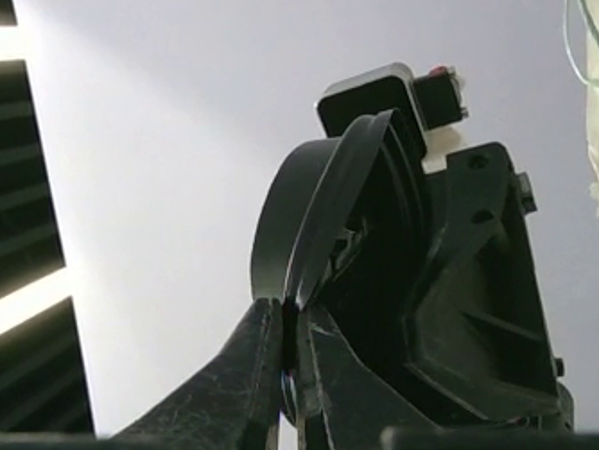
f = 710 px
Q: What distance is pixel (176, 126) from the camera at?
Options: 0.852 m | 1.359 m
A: 0.852 m
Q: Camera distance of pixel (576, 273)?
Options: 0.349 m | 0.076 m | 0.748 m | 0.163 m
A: 0.748 m
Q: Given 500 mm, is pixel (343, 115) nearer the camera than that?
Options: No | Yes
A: Yes
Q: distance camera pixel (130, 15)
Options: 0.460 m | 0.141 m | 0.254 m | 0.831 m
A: 0.831 m
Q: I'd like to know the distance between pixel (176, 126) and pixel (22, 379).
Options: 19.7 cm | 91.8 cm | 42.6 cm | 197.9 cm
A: 197.9 cm
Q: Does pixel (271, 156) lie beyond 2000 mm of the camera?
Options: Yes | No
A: No
